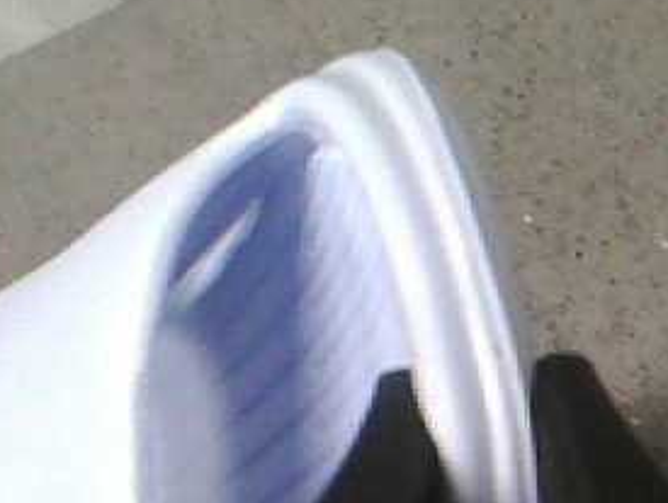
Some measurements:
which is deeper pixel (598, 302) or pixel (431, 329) Pixel (598, 302).
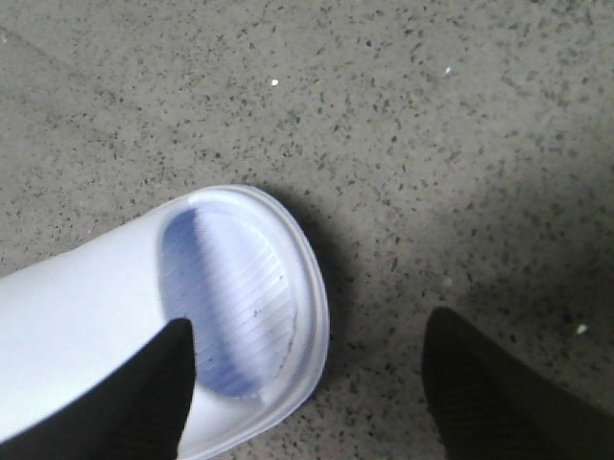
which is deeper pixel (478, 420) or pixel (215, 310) Pixel (215, 310).
